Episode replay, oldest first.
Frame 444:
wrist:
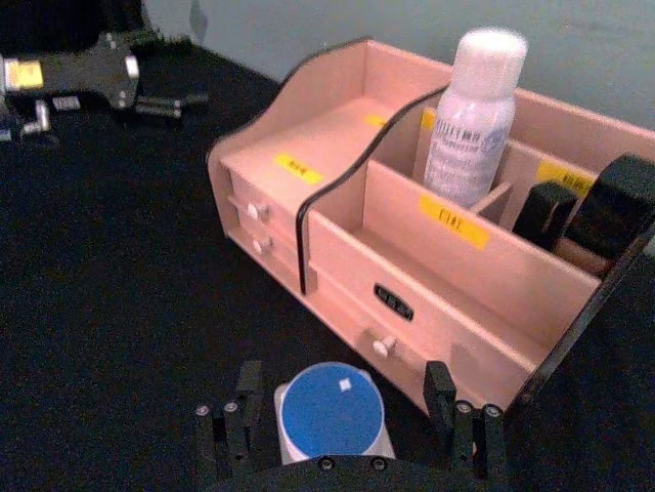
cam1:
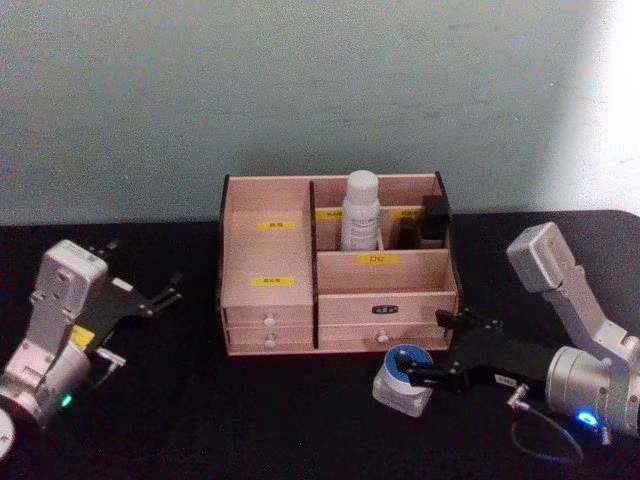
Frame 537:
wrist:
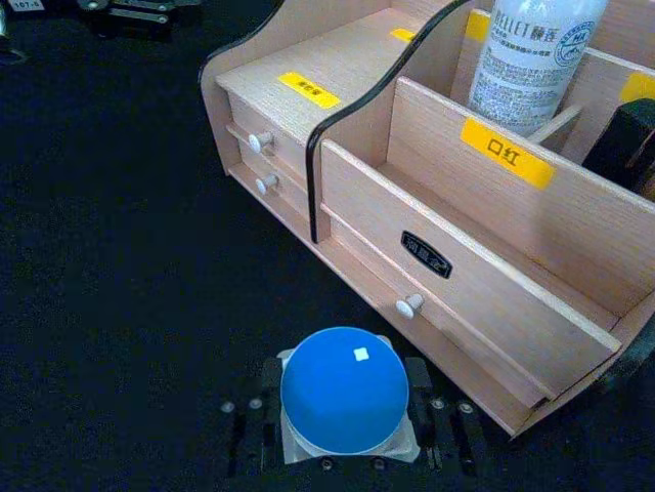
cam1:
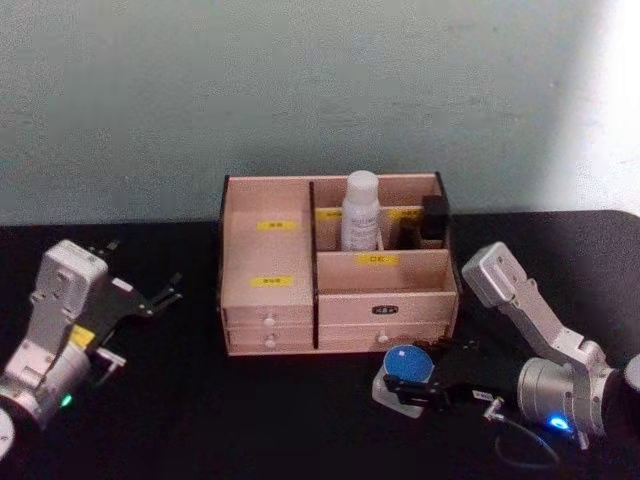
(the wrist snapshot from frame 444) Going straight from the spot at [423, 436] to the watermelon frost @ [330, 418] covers 8.3 cm.
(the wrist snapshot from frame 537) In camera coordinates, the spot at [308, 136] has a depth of 22.9 cm.
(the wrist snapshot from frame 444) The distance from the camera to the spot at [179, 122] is 33.5 cm.
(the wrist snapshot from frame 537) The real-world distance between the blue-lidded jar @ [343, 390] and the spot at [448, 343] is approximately 9.8 cm.
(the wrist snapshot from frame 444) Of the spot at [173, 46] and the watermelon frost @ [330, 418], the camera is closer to the watermelon frost @ [330, 418].
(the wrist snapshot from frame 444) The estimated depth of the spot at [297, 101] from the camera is 35.6 cm.
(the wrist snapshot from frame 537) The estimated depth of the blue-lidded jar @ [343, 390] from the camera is 15.2 cm.
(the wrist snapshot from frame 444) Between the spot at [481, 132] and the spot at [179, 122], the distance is 23.9 cm.
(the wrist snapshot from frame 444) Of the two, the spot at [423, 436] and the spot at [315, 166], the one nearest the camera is the spot at [423, 436].
